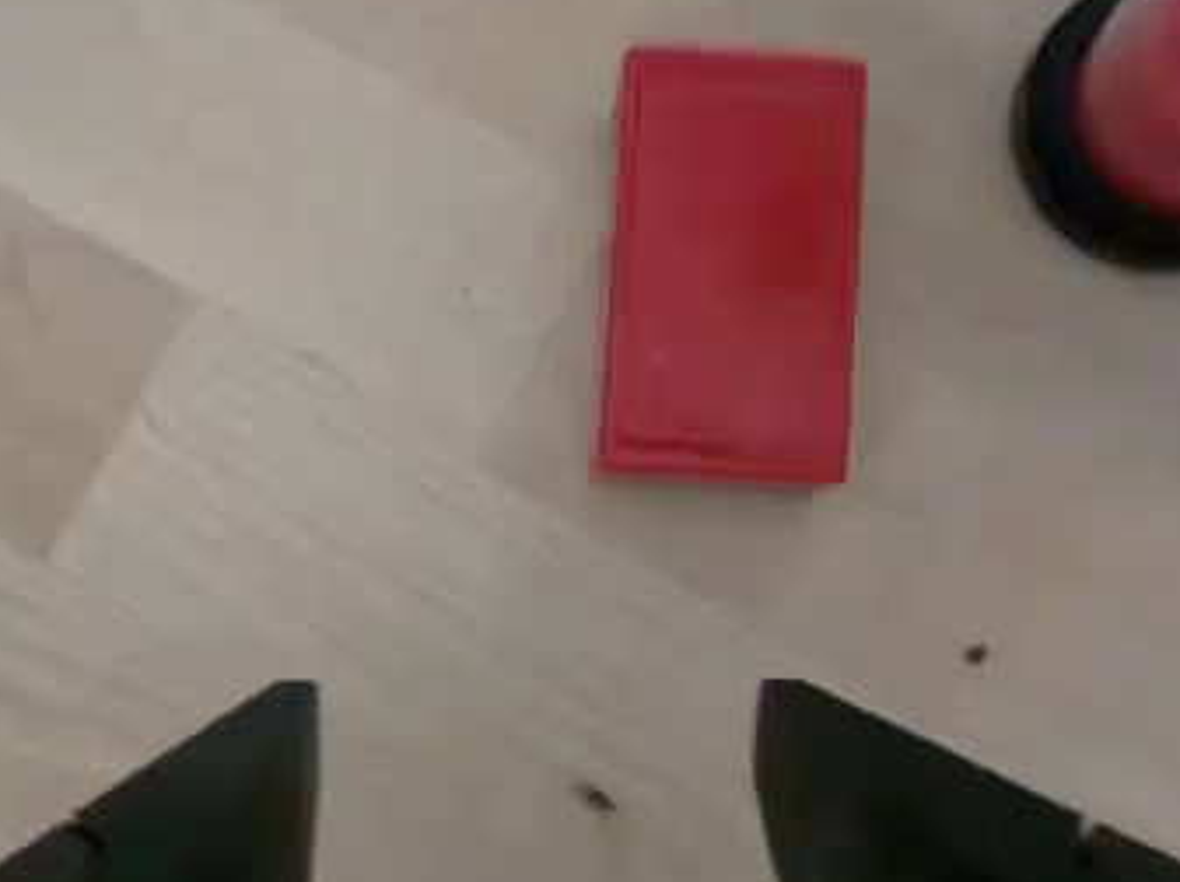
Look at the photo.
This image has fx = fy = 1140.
- the red block width (real): 35 mm
- the red block camera range: 165 mm
- the red block length: 61 mm
